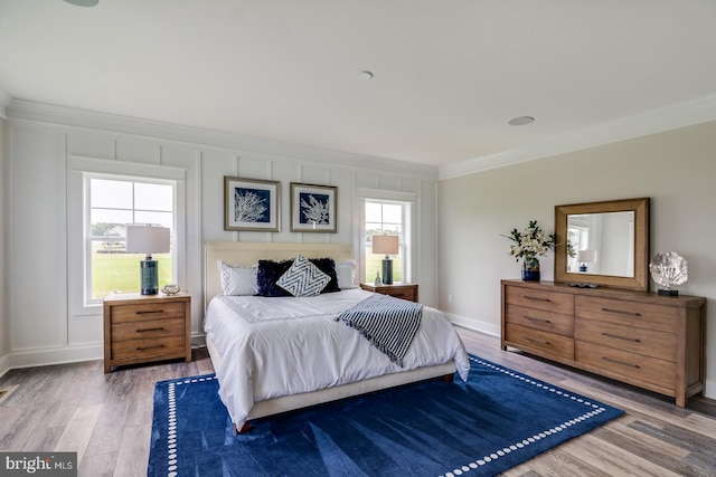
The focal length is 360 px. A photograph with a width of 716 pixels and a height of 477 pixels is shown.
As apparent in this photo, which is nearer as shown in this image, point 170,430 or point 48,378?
point 170,430

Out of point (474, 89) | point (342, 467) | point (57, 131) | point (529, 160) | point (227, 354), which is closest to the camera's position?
point (342, 467)

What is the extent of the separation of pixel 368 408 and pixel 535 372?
185cm

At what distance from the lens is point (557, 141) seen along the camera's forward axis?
4238 millimetres

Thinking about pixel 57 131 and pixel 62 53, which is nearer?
pixel 62 53

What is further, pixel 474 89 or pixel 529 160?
pixel 529 160

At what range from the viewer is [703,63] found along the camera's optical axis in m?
2.50

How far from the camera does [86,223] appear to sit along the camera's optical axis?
3734 millimetres

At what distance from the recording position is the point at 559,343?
3.65m

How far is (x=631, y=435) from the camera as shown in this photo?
2.37 metres

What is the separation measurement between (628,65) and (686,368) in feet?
7.68

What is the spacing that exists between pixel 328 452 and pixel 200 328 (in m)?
2.66

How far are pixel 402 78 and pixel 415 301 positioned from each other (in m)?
3.12

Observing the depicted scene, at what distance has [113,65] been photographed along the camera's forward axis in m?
2.63

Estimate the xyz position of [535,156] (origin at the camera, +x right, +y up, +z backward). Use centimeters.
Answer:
(223, 103, -452)

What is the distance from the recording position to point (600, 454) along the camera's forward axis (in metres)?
2.15

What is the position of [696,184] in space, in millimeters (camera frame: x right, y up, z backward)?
(2983, 473, -3168)

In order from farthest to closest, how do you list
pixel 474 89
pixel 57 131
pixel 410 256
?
pixel 410 256 > pixel 57 131 > pixel 474 89

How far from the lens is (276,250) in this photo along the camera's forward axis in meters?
4.55

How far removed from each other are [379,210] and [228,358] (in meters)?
3.63

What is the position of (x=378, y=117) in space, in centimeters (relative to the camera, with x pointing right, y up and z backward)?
(21, 124, -368)

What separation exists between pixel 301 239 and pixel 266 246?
0.51 metres

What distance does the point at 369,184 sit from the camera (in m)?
5.38
